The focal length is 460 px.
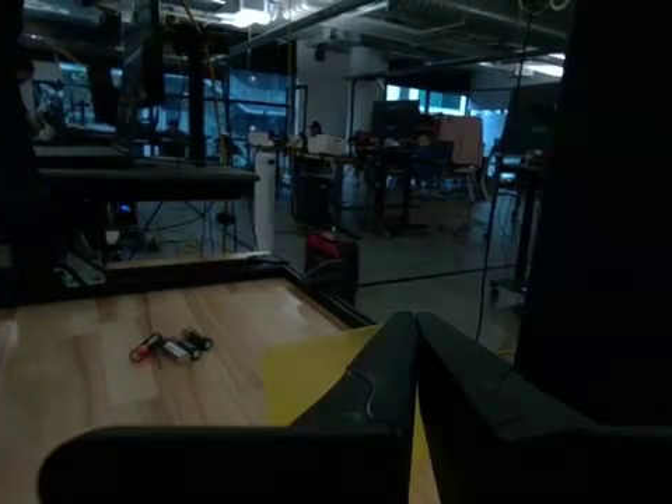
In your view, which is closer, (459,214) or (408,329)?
(408,329)

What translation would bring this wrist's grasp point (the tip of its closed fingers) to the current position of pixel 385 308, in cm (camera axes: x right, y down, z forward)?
(30.7, 34.6, 279.3)

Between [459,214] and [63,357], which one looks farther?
[459,214]

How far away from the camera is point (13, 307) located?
25.45 inches

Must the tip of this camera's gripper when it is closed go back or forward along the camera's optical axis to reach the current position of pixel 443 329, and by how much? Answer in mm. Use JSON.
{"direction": "back", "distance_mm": 19}

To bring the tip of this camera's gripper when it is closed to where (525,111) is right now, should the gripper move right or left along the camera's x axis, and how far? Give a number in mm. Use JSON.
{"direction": "right", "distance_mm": 1234}

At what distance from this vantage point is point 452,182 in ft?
17.919

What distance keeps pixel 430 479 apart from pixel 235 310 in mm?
399

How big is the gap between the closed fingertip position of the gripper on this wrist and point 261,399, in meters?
0.371

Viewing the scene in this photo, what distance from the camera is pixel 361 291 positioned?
3.201m

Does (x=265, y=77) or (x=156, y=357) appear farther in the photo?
(x=265, y=77)

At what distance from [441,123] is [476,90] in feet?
2.727

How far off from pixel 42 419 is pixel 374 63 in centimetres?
562.1

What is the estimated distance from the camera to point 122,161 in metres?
1.044

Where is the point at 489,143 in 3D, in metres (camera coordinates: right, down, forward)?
(1.872, -1.318, 5.390)

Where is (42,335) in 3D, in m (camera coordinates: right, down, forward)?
(-0.351, 0.100, 0.565)

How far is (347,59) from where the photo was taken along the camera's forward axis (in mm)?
5389

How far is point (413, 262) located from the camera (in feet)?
12.849

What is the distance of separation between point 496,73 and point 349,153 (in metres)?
2.148

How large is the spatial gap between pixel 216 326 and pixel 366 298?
8.147 ft

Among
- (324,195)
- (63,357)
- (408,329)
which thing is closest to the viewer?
(408,329)

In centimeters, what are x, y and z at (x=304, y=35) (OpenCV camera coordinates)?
(-35.2, -248.6, 524.3)

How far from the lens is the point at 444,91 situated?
5461mm

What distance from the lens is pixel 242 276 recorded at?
0.795 meters

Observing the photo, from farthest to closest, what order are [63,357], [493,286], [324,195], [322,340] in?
[324,195] → [493,286] → [63,357] → [322,340]

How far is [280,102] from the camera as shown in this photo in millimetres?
5293

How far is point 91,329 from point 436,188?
5.103 metres
